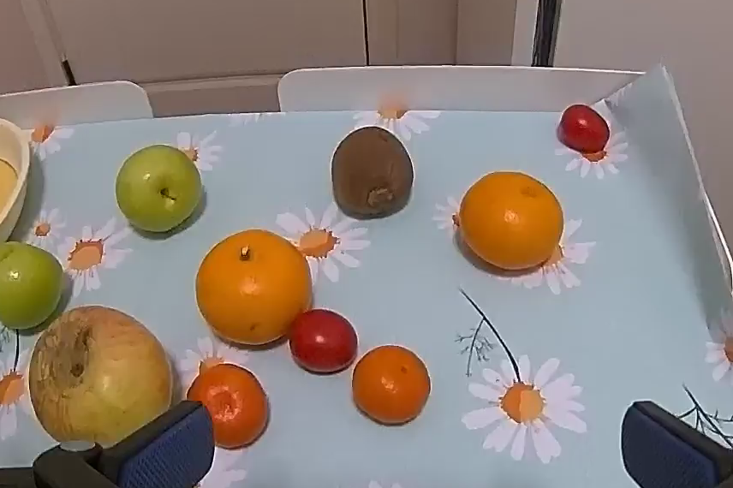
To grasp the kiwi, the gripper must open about 0.05 metres.
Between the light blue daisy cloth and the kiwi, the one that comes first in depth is the light blue daisy cloth.
